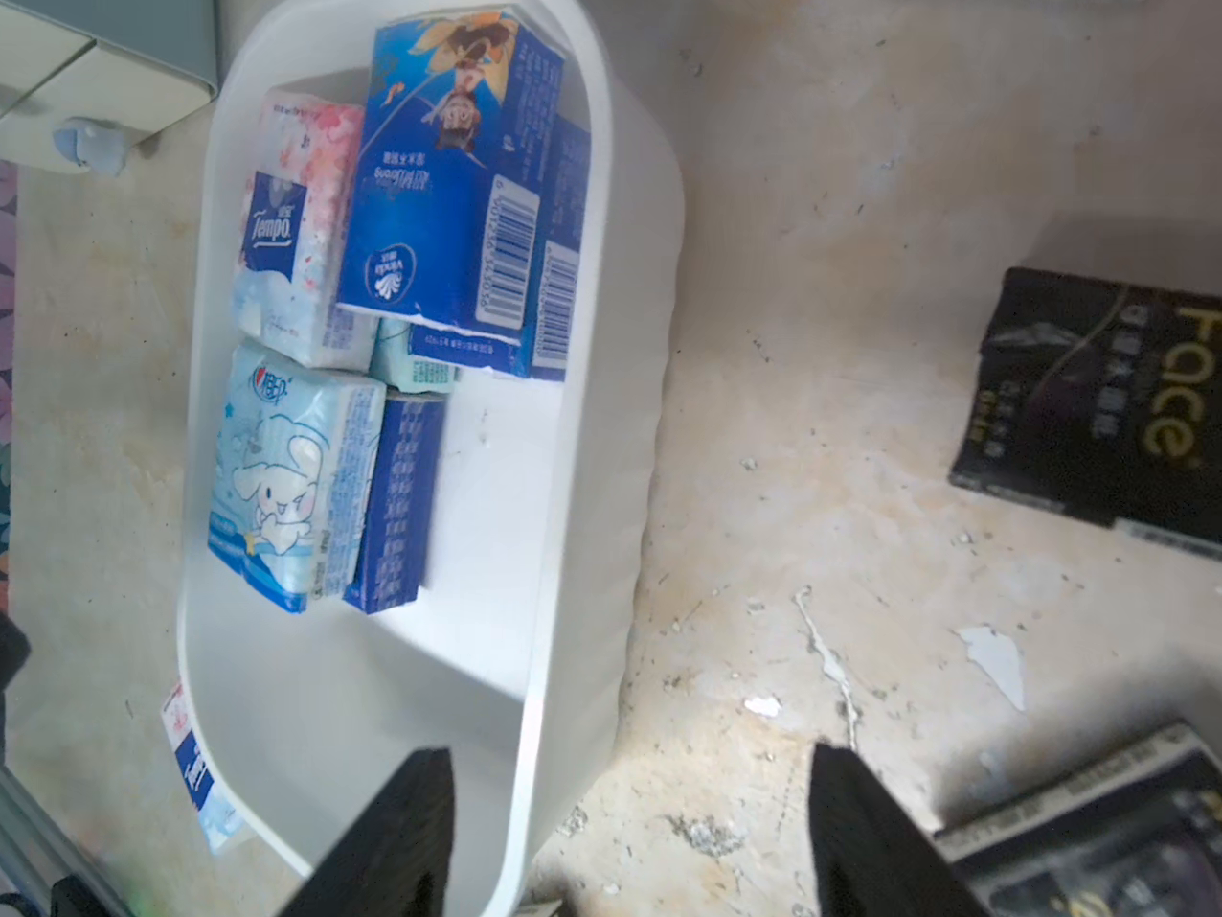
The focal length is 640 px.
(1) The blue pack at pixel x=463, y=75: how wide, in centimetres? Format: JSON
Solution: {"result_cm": 5.0}
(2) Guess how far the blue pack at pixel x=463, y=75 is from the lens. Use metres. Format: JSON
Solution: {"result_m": 0.158}
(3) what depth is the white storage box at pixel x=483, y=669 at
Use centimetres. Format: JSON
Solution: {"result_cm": 23.7}
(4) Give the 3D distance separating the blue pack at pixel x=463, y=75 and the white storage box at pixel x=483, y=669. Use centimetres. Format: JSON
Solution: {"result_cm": 18.3}
